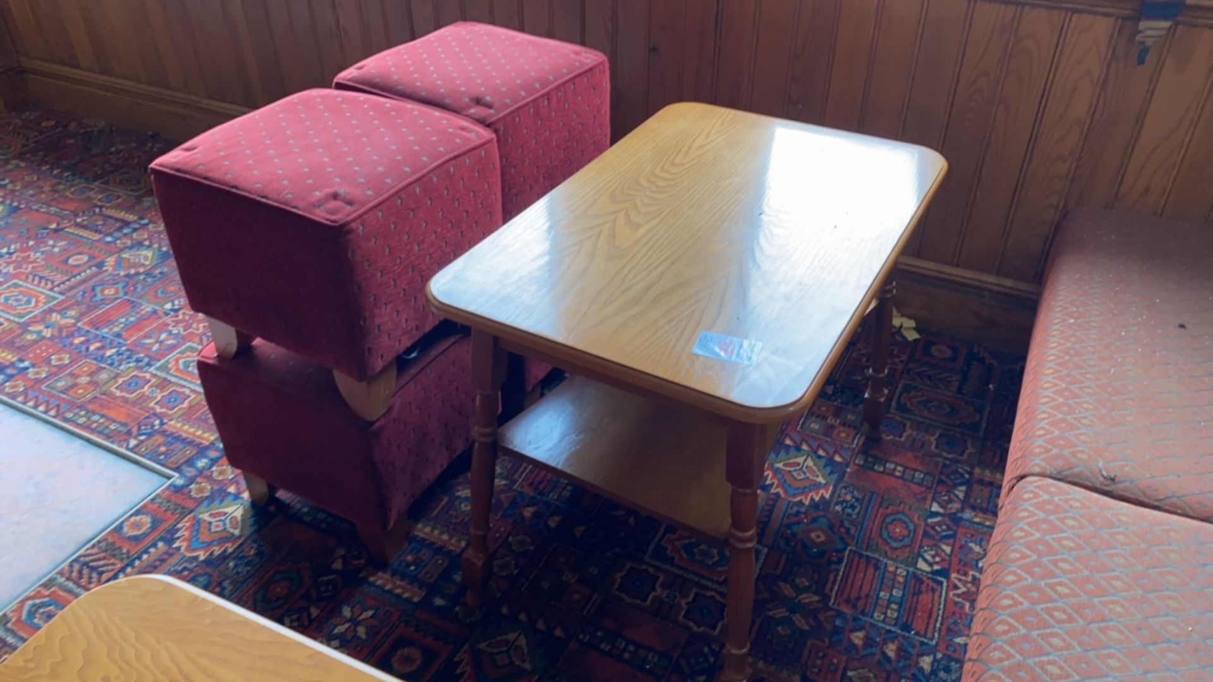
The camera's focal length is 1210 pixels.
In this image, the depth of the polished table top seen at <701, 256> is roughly 177 cm.
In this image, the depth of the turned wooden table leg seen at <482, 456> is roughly 188 cm.
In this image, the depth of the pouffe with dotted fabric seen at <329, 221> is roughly 170 cm.
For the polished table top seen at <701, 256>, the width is 46 cm.
